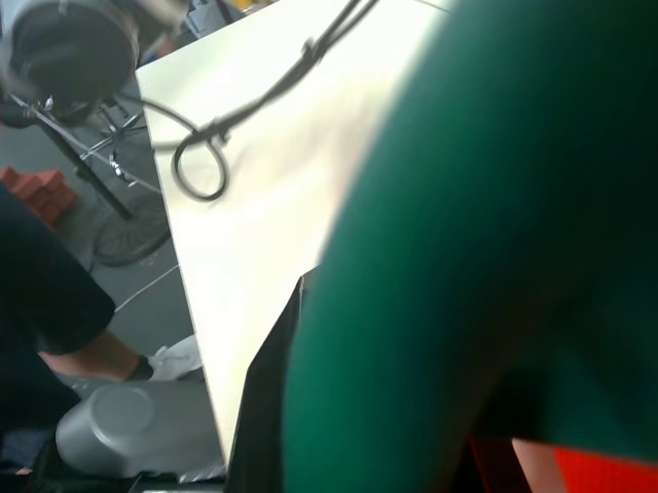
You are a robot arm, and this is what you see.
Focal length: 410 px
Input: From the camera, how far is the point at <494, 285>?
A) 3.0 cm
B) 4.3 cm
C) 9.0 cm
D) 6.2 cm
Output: D) 6.2 cm
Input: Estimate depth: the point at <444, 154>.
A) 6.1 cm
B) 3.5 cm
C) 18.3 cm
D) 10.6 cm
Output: A) 6.1 cm
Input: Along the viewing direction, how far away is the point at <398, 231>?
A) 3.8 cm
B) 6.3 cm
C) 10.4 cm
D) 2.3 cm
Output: B) 6.3 cm
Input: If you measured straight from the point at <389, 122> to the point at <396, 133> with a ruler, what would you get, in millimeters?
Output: 2 mm
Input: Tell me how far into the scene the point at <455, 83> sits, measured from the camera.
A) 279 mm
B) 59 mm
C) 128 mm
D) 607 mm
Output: B) 59 mm
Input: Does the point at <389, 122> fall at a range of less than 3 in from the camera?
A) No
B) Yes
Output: B) Yes
